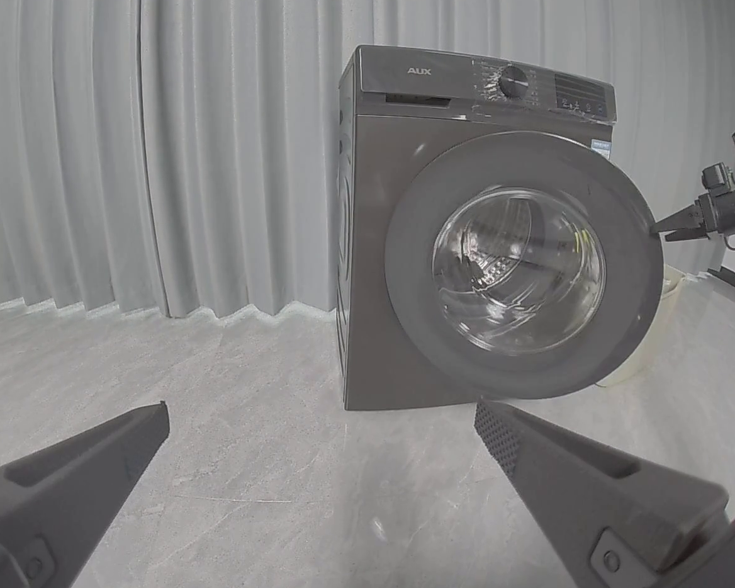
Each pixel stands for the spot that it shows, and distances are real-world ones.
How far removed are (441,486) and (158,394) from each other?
2.514 ft

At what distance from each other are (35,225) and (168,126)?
0.716 meters

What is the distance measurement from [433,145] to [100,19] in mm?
1141

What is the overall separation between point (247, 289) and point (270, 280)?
133 mm

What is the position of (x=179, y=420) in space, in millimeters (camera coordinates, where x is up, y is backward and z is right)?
(-345, -745, -473)

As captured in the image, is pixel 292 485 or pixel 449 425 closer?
pixel 292 485

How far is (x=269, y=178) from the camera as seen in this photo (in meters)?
1.003

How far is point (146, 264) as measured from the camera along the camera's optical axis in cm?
105.5

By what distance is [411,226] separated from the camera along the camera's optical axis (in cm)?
59.5

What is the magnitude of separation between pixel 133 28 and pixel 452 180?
3.509 ft

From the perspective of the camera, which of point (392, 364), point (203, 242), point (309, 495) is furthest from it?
point (203, 242)

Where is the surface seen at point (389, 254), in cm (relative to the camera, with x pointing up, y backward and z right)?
(7.4, -62.1, 4.2)

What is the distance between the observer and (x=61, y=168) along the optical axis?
30.60 inches

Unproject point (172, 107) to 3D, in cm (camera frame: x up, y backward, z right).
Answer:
(60.2, -83.1, -62.7)

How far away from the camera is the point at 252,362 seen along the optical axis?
38.98 inches

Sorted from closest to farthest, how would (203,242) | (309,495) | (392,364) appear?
(309,495), (392,364), (203,242)

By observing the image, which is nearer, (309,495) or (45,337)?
(309,495)

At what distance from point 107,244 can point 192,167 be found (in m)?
0.443

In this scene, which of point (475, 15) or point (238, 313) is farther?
point (238, 313)

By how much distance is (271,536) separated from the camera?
54.3 cm

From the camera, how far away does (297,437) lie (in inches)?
30.08

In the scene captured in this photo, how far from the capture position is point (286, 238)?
114.5 cm

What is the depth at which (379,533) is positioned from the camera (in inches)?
22.68
